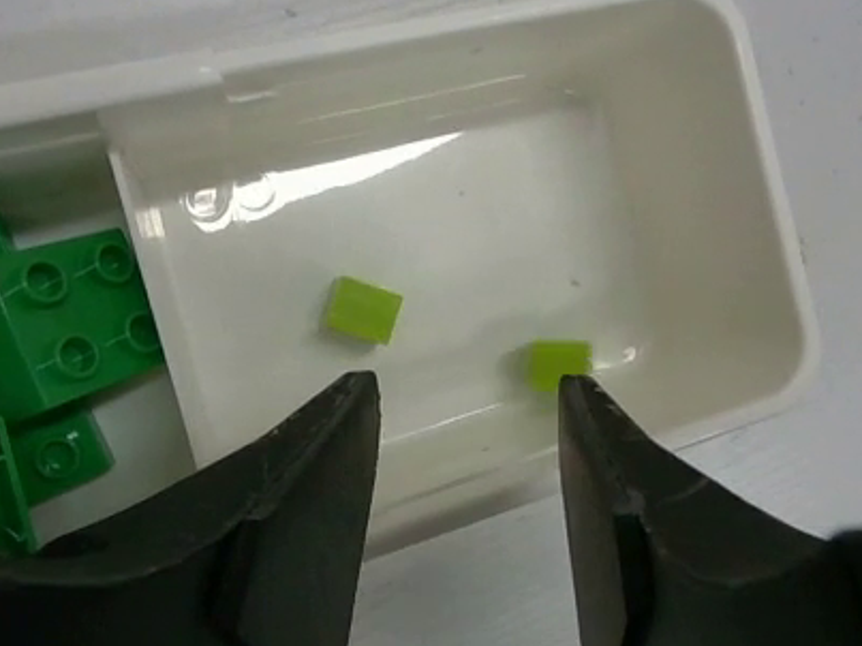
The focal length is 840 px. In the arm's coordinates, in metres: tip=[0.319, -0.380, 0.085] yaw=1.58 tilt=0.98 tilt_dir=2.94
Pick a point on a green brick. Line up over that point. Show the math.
Green brick: at (362, 311)
Spot straight below the gripper: (407, 380)
Offset right in the image ≈ -0.013 m
Offset up in the image ≈ 0.018 m
Image right, in the arm's axes = (cos(yaw), sin(yaw)) = (cos(1.58), sin(1.58)) = (-0.009, 1.000)
Image up, in the arm's axes = (-sin(yaw), cos(yaw)) = (-1.000, -0.009)
Move = offset right · image right + offset up · image up = -0.013 · (-0.009, 1.000) + 0.018 · (-1.000, -0.009) = (-0.018, -0.013) m
New position = tip + move = (0.319, -0.380) + (-0.018, -0.013) = (0.301, -0.393) m
Length of the move = √((-0.018)² + (-0.013)²) = 0.022 m
Already lined up (within 0.02 m)? 0.022 ≥ 0.02, so no
